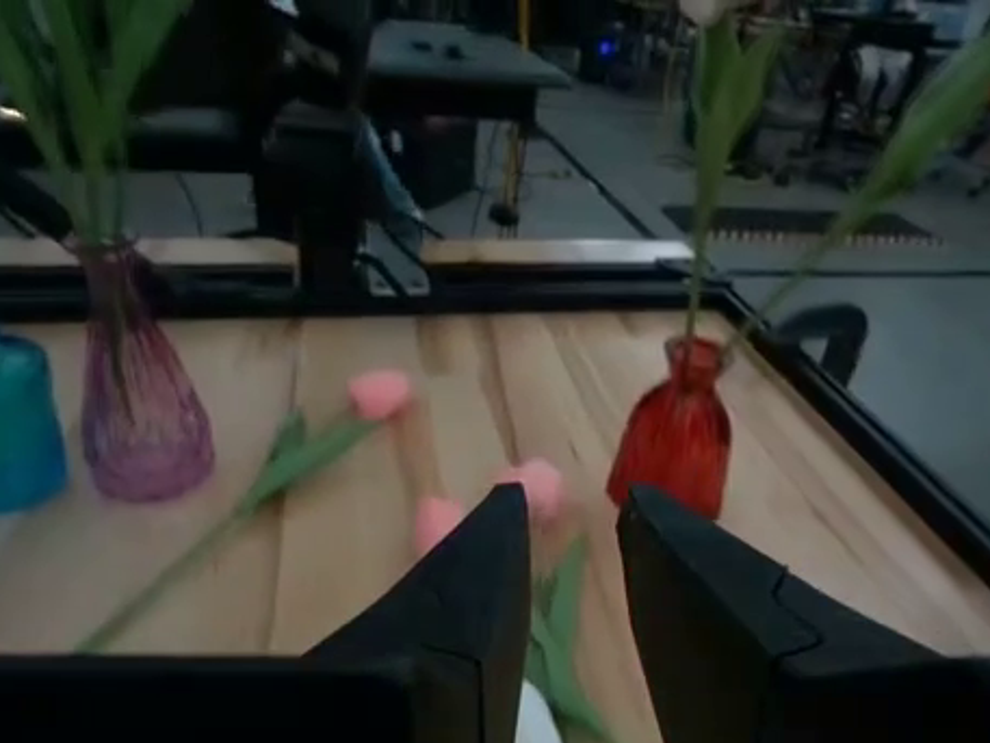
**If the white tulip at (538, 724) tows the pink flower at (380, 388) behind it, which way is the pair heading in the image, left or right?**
Right

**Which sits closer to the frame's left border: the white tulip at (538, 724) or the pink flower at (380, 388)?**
The pink flower

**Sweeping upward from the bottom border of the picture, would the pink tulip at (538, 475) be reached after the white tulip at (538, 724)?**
Yes

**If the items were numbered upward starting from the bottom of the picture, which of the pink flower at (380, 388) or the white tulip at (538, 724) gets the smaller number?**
The white tulip

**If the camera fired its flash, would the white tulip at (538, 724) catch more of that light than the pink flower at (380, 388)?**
Yes

